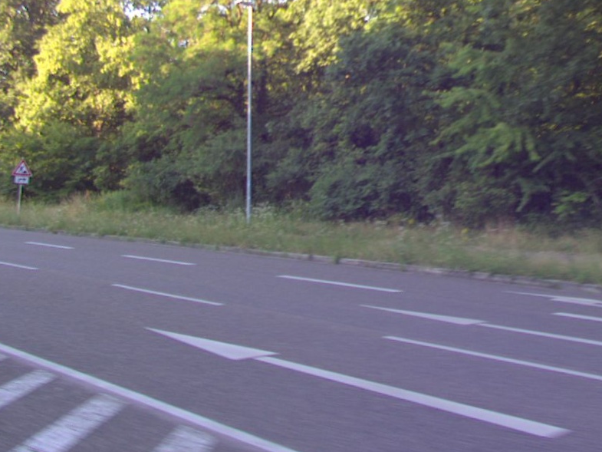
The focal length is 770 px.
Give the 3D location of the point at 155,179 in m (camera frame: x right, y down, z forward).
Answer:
(-6.58, -2.06, 35.33)

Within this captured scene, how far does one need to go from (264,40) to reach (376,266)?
22145 millimetres

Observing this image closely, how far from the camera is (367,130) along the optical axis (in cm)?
2838

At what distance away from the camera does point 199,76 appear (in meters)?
32.8

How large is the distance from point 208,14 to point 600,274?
23868mm

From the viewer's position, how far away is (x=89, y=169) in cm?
4802

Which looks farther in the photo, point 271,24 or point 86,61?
point 86,61

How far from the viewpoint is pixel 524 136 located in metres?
19.5

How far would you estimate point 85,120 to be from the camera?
2040 inches

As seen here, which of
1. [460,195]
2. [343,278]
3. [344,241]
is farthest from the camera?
[460,195]

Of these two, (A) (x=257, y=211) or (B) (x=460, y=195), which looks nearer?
(B) (x=460, y=195)

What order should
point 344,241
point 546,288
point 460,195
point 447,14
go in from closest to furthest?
point 546,288
point 344,241
point 460,195
point 447,14

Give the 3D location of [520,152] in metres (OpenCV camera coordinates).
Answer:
(5.54, -1.80, 18.86)

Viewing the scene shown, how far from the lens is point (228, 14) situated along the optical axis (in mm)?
35043

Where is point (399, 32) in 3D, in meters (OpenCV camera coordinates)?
(3.13, -5.97, 23.83)

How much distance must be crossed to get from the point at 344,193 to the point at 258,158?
6553mm

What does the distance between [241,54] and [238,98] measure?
3.34 m

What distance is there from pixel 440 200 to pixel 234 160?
994 centimetres

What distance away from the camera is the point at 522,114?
760 inches

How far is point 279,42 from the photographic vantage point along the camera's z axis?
3480 centimetres

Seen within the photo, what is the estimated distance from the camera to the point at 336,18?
1130 inches

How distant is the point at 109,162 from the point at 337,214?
2487cm
